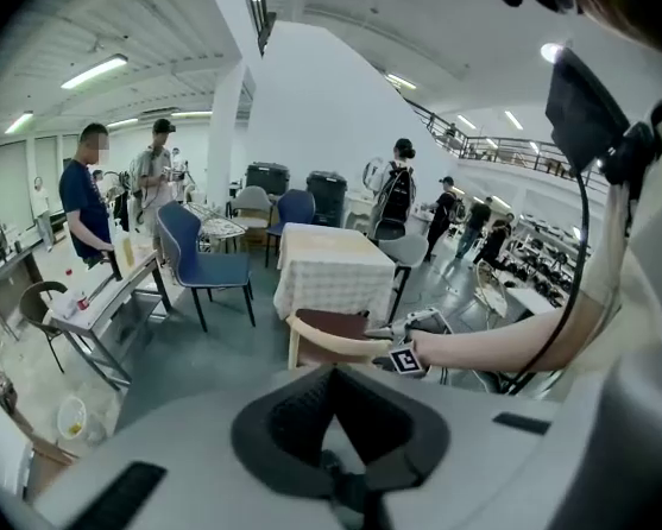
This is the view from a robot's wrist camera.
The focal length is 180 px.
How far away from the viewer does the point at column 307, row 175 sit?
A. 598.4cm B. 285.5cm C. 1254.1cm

B

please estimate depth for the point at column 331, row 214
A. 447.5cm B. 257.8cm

B

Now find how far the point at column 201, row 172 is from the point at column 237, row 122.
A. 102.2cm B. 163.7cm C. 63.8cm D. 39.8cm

B

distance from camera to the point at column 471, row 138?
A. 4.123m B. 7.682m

A

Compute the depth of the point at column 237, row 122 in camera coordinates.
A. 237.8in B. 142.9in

B

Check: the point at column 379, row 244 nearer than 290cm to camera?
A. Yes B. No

A

